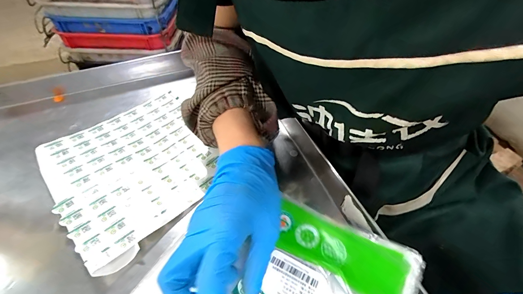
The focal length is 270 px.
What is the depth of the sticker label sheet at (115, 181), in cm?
36.4
